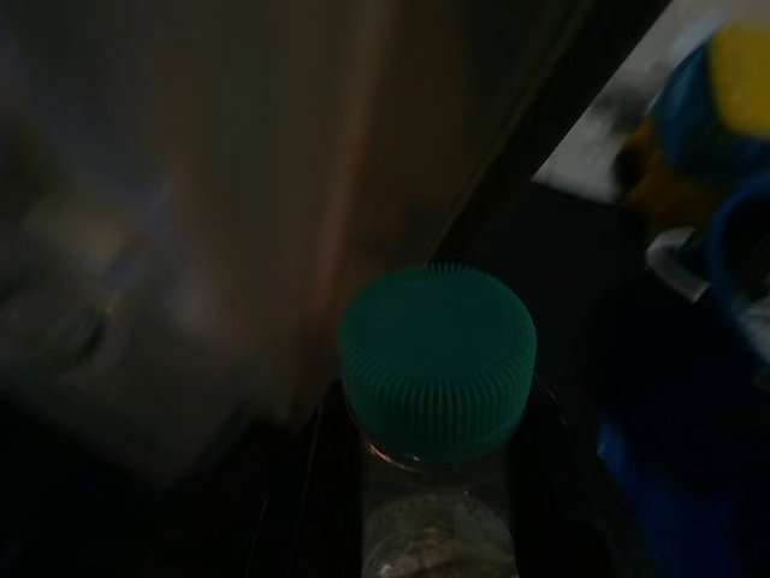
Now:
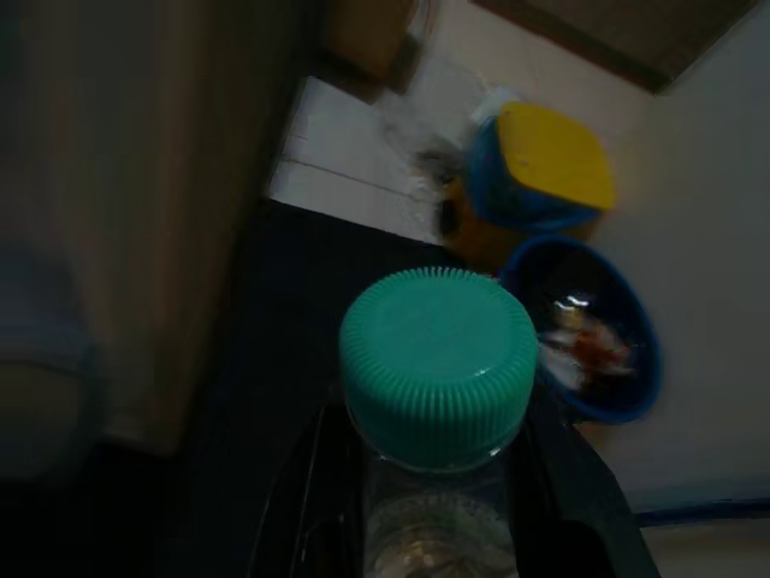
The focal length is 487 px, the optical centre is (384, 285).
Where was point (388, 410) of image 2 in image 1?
on the gripper
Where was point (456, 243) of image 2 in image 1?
[637, 201]
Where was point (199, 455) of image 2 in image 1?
hidden
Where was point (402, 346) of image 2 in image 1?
moved
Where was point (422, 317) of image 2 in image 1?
moved
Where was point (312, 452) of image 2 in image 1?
on the gripper
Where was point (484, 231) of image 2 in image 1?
[675, 185]
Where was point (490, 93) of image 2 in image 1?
[685, 23]
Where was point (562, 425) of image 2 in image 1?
on the gripper
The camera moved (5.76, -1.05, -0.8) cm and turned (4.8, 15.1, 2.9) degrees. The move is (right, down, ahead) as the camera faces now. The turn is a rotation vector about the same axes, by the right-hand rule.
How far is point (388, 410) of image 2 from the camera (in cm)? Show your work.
Same point in image 1: it moves with the camera, so can't triangulate
Depth: about 6.5 cm
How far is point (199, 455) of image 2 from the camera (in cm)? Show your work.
Same point in image 1: hidden, so can't triangulate
Depth: about 56.5 cm
